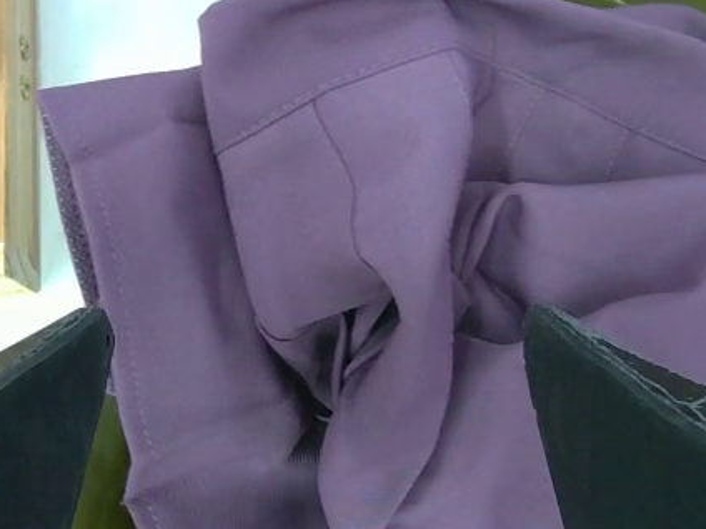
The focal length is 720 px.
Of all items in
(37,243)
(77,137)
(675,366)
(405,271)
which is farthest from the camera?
(37,243)

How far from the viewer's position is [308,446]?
0.246 m

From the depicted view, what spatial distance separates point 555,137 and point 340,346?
112mm

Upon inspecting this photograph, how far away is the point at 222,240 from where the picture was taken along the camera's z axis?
21.0cm

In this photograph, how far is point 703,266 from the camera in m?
0.230

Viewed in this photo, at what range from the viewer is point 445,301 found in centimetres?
19.0

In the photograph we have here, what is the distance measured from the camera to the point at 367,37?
199mm

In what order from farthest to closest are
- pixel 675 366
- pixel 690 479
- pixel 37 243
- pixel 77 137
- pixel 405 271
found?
pixel 37 243 → pixel 675 366 → pixel 77 137 → pixel 405 271 → pixel 690 479

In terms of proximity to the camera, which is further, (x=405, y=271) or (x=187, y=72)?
(x=187, y=72)

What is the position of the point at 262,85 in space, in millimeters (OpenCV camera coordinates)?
(-26, -50, 199)

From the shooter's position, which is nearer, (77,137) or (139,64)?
(77,137)

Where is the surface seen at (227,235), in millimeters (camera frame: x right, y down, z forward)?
(-37, -9, 211)

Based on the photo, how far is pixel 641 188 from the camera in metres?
0.237

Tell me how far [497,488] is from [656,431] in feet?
0.478

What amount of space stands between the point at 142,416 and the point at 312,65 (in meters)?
0.108

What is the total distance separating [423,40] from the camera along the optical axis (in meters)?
0.201

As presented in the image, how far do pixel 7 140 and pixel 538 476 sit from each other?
0.924 ft

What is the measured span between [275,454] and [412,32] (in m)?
0.138

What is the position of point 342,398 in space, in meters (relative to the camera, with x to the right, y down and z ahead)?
(-0.004, 0.042, 0.227)

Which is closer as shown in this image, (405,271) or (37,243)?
(405,271)

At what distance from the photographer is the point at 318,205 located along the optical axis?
194 mm

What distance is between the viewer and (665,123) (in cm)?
26.8

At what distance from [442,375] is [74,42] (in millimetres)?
320
